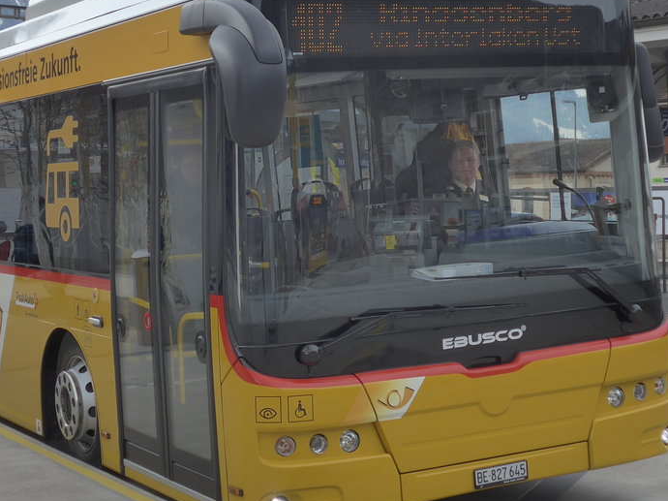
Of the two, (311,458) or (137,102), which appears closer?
(311,458)

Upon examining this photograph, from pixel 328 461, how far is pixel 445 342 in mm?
797

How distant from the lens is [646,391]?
6.61 metres

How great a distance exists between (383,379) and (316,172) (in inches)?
39.8

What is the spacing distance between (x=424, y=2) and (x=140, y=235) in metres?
2.00

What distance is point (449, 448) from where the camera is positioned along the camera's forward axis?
19.6 ft

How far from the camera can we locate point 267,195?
5719 mm

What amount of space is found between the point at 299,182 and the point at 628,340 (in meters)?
1.99

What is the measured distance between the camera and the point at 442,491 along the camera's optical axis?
5.96 meters

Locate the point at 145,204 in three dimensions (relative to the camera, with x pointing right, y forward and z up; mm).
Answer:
(-1021, 6686, 247)

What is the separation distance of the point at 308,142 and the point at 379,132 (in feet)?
1.21

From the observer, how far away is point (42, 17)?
346 inches

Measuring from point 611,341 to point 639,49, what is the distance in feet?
5.40

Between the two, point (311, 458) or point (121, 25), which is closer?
point (311, 458)

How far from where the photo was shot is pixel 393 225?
232 inches

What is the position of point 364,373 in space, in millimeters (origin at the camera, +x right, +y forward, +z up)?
(140, 5749, -568)

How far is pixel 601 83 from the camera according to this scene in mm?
6457

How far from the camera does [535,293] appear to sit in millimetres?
6171

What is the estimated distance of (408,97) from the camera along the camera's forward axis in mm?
5992

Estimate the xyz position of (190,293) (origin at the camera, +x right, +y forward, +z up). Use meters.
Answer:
(-0.72, 6.18, -0.21)
